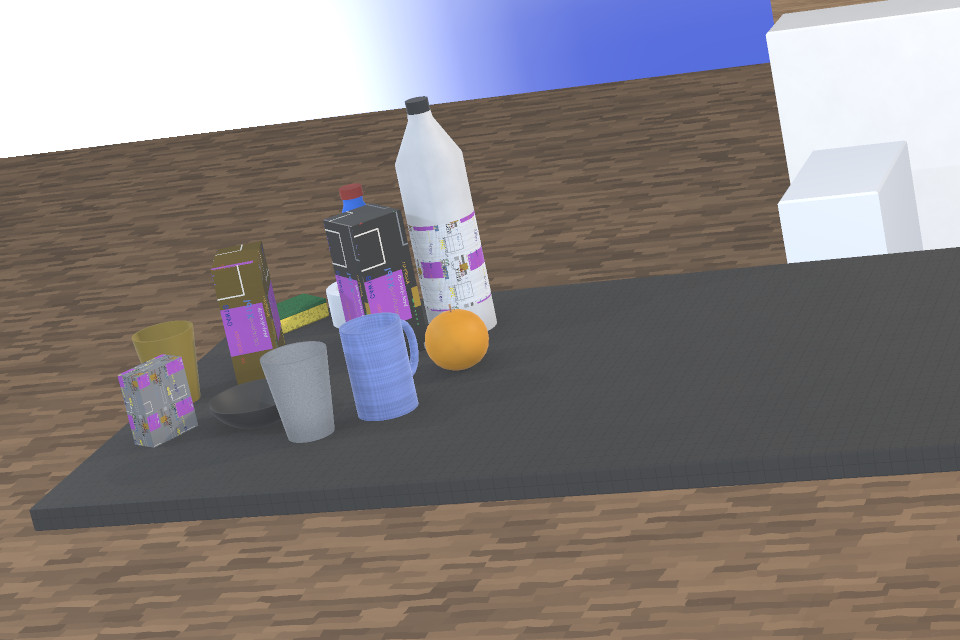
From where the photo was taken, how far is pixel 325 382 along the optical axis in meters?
3.001

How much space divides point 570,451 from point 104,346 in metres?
3.480

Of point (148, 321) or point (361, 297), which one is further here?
point (148, 321)

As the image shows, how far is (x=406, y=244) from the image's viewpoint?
10.588 ft

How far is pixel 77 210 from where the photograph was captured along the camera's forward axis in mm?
7606

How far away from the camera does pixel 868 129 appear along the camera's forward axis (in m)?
4.753

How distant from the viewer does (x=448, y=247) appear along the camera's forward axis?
3.243 metres

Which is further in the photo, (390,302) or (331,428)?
(390,302)

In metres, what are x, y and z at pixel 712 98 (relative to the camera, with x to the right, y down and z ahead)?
(0.674, -0.642, 7.364)

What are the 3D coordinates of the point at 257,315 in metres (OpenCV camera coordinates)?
(-0.284, -0.006, 3.241)

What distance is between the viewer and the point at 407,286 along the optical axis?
3.237m

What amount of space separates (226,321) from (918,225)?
70.25 inches

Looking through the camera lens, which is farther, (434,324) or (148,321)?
(148,321)

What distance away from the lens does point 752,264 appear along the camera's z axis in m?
5.728

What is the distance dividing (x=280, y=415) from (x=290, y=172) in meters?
4.557

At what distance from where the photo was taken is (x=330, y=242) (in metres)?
3.247

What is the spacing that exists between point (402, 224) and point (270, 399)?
0.280 metres
